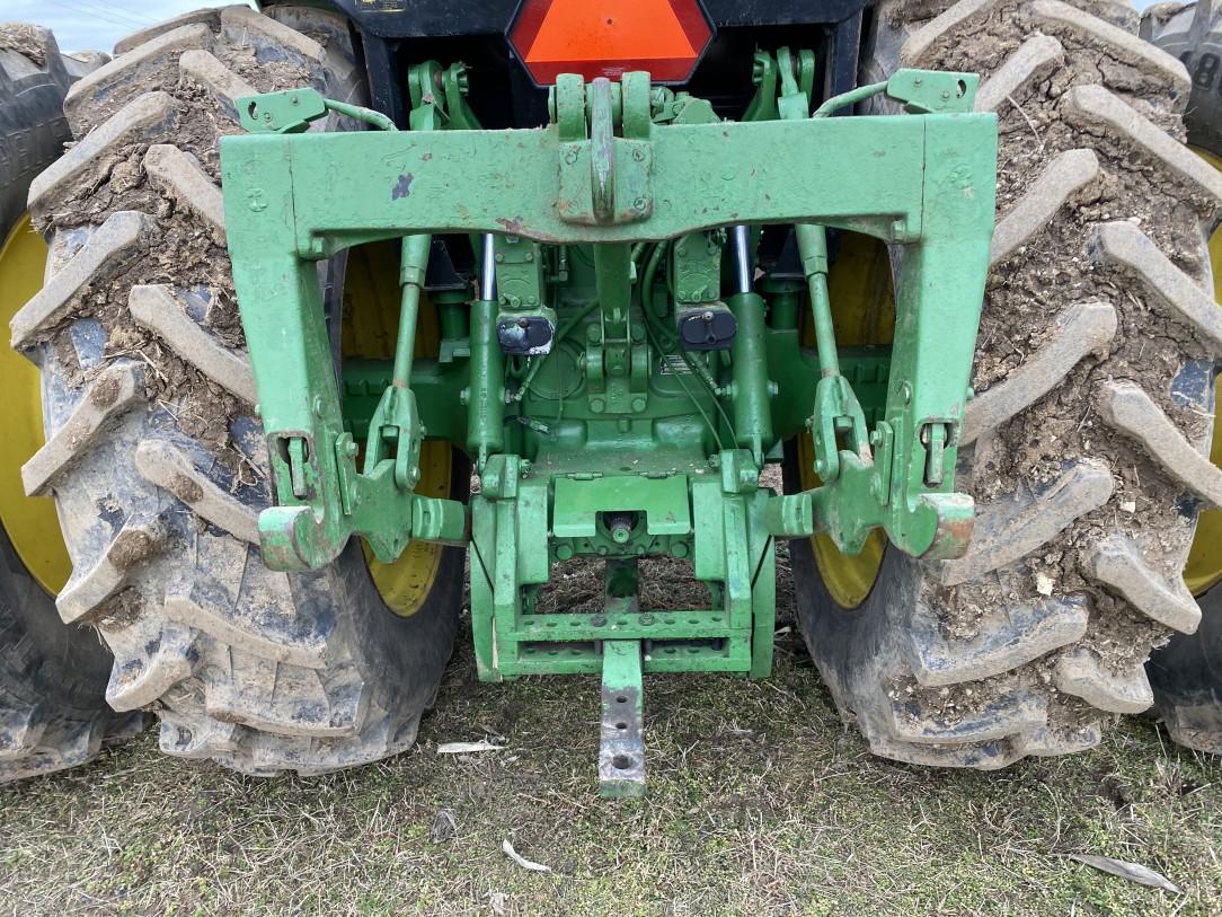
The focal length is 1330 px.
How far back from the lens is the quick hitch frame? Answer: 1.91 m
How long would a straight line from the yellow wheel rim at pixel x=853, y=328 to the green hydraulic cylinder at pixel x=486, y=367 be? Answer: 0.93 m
